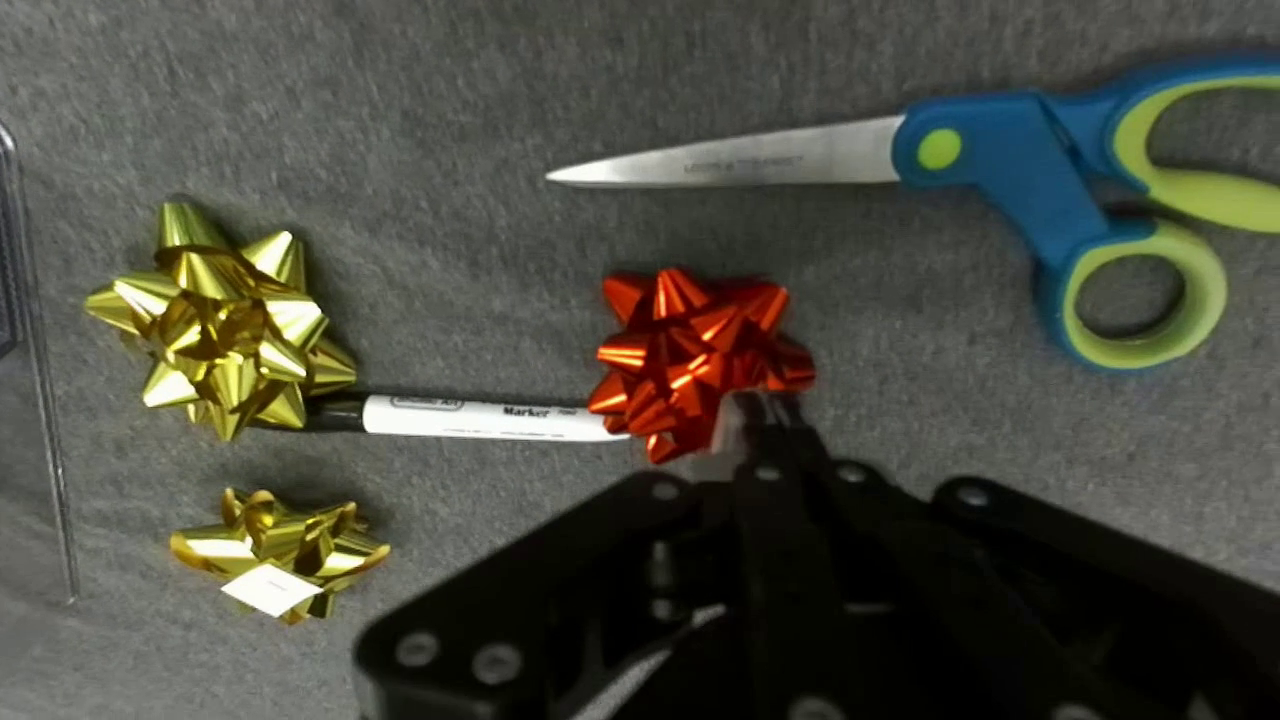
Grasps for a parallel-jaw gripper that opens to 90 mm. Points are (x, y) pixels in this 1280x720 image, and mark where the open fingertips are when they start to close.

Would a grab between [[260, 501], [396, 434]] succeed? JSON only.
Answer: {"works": false, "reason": "finger_hits_object"}

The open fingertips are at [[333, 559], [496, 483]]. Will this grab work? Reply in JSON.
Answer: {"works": false, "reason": "finger_hits_object"}

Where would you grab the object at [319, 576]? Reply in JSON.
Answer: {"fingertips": [[233, 452], [352, 605]]}

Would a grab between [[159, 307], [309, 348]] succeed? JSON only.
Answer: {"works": false, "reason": "too_narrow"}

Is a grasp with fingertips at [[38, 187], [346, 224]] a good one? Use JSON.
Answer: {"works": false, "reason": "slips"}

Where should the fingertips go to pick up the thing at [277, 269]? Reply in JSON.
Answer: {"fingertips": [[83, 291], [379, 345]]}

